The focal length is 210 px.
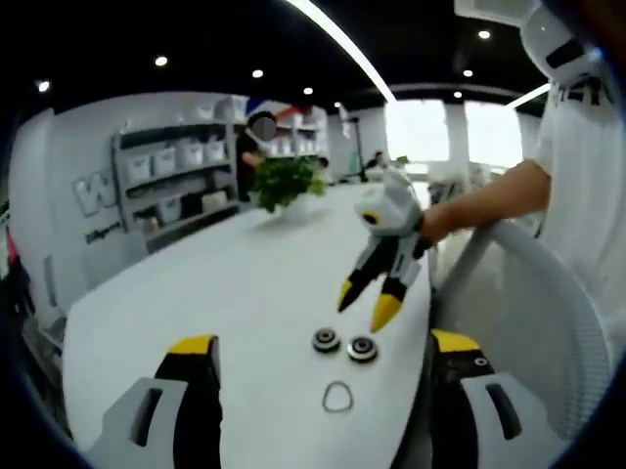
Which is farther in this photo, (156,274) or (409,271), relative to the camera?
(156,274)

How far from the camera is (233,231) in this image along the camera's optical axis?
99.3 cm

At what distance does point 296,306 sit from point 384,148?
5121 millimetres

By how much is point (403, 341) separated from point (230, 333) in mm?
299

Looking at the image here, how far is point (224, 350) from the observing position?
29.4 centimetres

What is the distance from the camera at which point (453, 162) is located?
12.712ft

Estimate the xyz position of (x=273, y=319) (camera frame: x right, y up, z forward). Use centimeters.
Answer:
(-8.6, -15.0, 36.4)

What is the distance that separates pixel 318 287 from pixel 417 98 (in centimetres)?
542.6

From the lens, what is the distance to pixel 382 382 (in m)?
0.215

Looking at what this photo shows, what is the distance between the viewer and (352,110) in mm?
4685

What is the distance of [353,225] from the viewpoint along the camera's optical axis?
32.13 inches

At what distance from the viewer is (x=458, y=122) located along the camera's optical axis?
11.456 ft

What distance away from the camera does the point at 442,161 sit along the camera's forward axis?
400.5cm

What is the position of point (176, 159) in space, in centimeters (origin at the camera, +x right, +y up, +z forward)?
(-155.5, 88.0, 175.9)

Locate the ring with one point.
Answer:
[337, 396]

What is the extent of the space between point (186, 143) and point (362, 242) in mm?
2654

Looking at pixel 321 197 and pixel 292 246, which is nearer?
pixel 292 246

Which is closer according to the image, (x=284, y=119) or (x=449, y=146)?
(x=284, y=119)
